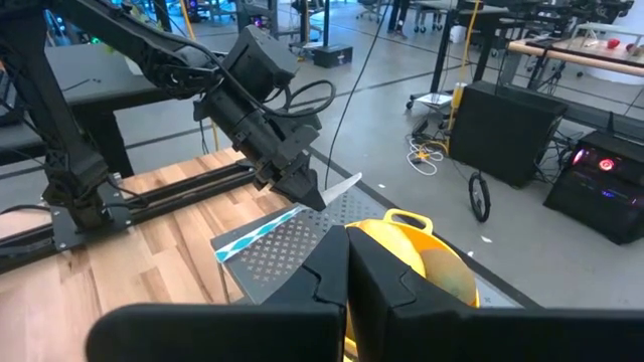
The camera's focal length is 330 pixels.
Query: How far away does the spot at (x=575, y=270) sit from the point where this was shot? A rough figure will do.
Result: 172cm
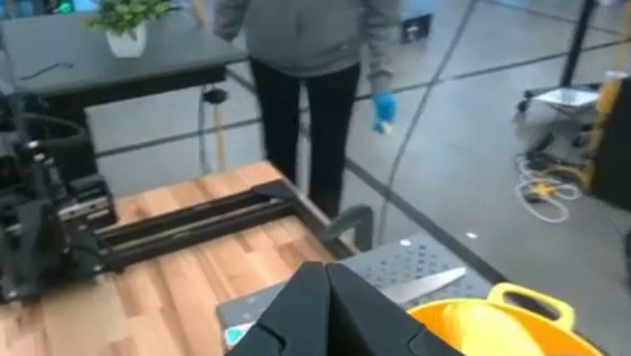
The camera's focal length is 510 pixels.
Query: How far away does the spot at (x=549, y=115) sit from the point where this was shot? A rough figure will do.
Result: 324cm
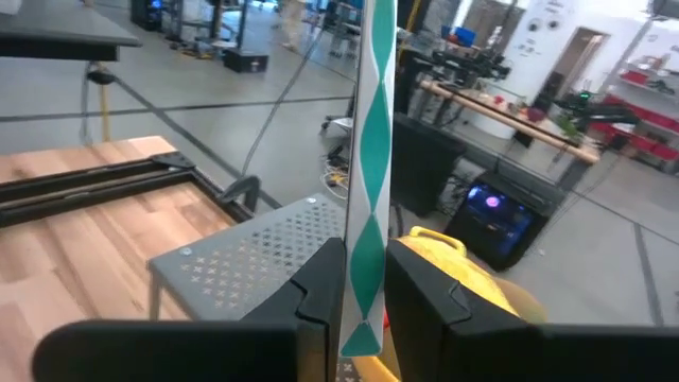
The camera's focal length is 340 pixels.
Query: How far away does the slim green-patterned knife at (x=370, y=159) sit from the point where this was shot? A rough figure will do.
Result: 10cm
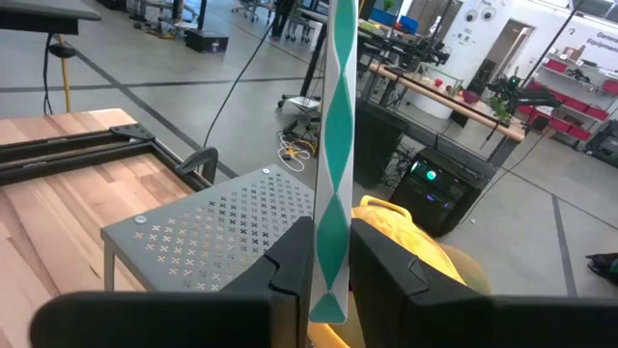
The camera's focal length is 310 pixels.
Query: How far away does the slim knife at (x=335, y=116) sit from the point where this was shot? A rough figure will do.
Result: 10cm
